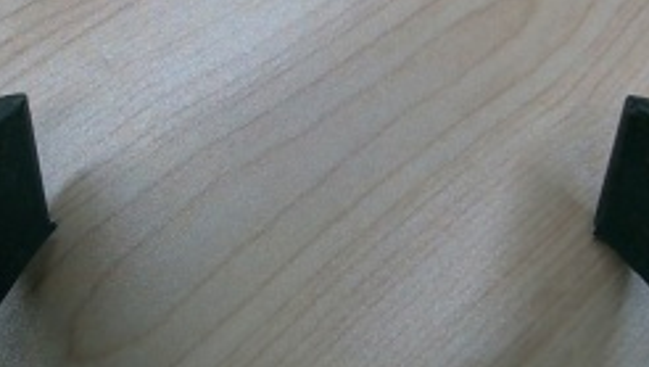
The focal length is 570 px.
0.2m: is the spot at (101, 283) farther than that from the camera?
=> no
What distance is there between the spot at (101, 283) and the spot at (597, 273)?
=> ~0.080m
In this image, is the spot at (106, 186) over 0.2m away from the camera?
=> no
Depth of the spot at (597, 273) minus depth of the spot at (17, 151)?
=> ~0.024m
